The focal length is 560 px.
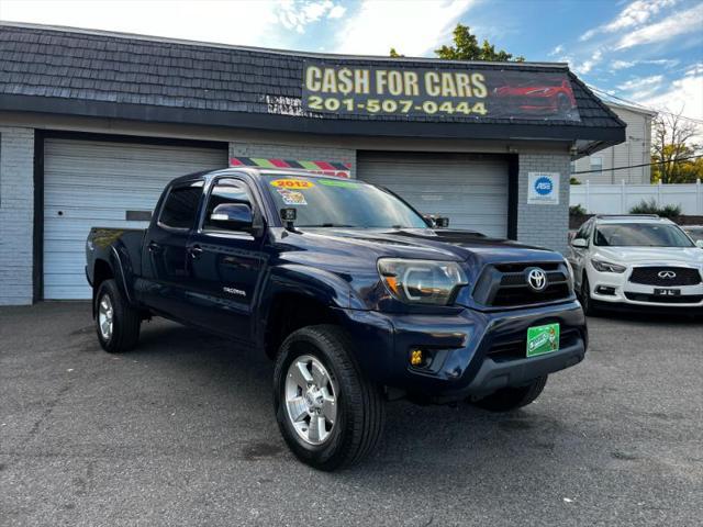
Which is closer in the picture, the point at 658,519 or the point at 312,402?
the point at 658,519

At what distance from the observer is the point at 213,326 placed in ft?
14.1

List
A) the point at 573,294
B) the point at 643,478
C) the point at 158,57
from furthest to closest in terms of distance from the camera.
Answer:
1. the point at 158,57
2. the point at 573,294
3. the point at 643,478

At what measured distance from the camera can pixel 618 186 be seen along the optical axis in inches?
1144

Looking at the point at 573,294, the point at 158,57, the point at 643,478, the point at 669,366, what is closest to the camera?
the point at 643,478

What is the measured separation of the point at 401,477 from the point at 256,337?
132cm

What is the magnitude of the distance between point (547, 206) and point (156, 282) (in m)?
8.07

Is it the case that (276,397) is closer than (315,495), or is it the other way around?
(315,495)

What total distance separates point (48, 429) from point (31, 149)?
717 cm

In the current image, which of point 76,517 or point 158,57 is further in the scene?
point 158,57

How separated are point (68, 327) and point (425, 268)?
6.12 metres

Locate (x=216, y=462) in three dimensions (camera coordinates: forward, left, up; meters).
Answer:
(3.32, 0.80, -1.18)

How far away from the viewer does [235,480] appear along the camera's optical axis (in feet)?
10.1

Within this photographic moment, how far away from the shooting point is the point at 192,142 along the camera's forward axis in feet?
33.4

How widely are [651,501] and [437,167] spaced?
28.9 feet

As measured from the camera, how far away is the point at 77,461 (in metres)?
3.31

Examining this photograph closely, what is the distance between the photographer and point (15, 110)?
8766 millimetres

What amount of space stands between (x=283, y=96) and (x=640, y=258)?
6.38m

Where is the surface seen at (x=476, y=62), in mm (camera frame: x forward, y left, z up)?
(10859, -2421, 3914)

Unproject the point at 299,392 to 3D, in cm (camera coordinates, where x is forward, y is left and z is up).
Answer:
(343, 32, -79)

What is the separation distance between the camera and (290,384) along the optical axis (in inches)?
135

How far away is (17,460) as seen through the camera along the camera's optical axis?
10.9 ft

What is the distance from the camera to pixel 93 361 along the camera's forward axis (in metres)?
5.66
